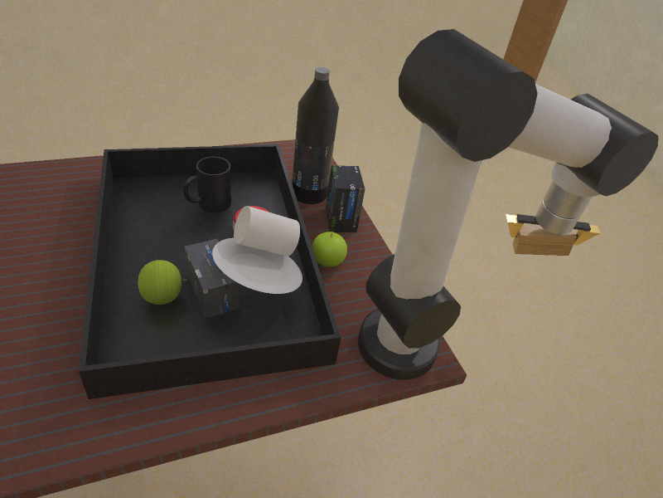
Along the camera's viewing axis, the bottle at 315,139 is 113 centimeters out.
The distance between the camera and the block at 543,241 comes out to 95 centimeters.
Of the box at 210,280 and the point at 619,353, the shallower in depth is the box at 210,280.
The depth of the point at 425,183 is 67 centimeters.
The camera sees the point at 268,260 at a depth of 102 centimeters.
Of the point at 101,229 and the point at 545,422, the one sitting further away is the point at 545,422.
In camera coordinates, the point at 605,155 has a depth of 74 centimeters.
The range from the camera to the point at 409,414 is 192 centimeters.
